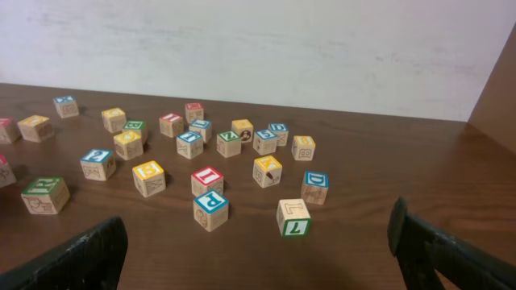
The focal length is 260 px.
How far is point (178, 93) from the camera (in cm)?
60.9
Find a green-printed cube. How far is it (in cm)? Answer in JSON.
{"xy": [293, 216], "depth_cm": 28.8}
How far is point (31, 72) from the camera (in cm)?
57.6
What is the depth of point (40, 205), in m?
0.29
